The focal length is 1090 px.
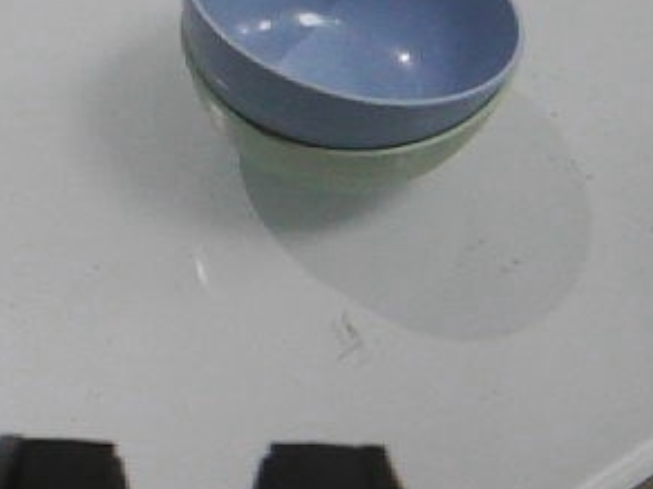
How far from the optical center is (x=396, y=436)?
0.403 meters

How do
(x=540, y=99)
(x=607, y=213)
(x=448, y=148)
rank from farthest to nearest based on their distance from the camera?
(x=540, y=99)
(x=607, y=213)
(x=448, y=148)

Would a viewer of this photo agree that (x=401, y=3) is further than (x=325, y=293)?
Yes

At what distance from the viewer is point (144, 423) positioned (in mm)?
397

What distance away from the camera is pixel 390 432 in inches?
15.88

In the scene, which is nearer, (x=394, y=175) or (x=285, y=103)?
(x=285, y=103)

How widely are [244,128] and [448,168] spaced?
105 mm

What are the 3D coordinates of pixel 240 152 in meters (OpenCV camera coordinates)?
(-0.034, -0.036, 0.431)

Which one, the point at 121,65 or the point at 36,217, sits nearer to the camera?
the point at 36,217

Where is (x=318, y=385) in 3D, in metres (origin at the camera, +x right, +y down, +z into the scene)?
(-0.003, 0.053, 0.411)

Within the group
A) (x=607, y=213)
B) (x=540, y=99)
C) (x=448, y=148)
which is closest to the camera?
(x=448, y=148)

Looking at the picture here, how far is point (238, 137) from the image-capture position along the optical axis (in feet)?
1.374

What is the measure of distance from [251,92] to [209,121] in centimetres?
8.8

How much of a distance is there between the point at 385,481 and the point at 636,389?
333 mm

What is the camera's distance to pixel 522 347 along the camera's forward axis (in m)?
0.428

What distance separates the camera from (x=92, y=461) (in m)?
0.108

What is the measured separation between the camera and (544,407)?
41.5cm

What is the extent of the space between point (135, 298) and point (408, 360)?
10.8 cm

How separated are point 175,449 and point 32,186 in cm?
13.6

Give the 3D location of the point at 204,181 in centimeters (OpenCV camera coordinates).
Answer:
(-5.1, -2.7, 46.1)

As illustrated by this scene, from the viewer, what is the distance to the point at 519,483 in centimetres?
39.7

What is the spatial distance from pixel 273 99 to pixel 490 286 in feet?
0.389

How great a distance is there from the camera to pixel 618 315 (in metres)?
0.440
